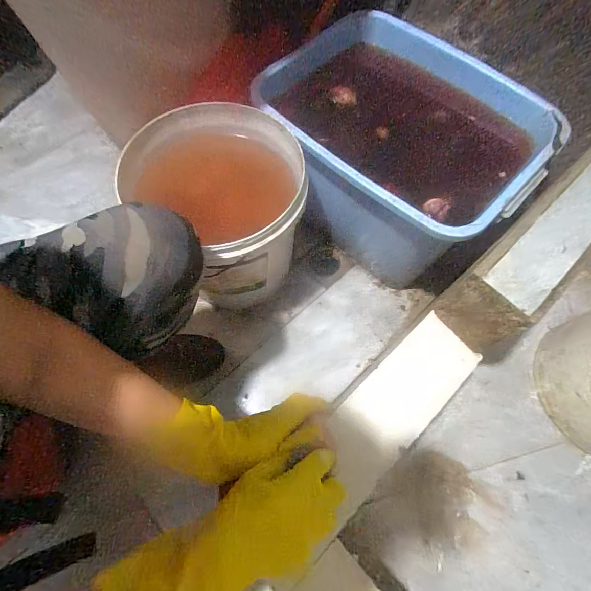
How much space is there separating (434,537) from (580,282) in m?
0.638

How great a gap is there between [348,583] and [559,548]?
40.9 centimetres

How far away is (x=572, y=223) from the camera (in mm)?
482

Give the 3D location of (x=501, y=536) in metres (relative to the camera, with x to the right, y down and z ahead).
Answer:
(0.335, 0.391, 0.555)

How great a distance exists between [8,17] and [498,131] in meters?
1.203

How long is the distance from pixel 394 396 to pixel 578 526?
42.5 cm

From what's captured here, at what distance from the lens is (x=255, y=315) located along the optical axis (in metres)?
0.787

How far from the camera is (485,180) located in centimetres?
76.7

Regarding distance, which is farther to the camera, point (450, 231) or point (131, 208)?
point (450, 231)

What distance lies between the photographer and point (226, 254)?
0.497 m

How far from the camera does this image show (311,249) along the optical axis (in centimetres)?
84.9

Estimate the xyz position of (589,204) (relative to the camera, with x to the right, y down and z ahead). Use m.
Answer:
(0.430, -0.133, 0.494)

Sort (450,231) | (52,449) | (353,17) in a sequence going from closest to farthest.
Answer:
(52,449)
(450,231)
(353,17)

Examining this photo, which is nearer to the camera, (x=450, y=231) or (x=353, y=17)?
(x=450, y=231)

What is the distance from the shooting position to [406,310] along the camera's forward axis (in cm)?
80.0

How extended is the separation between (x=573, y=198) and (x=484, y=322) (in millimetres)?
233

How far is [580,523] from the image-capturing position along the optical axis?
0.579 meters

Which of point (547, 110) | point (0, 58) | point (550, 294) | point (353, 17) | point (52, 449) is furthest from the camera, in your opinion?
point (0, 58)

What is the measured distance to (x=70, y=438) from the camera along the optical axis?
1.125ft

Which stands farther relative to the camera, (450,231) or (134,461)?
(450,231)

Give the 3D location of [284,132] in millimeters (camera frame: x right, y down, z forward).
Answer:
(-20, -300, 620)

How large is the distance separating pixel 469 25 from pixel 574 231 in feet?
1.782

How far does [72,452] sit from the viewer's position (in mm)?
340
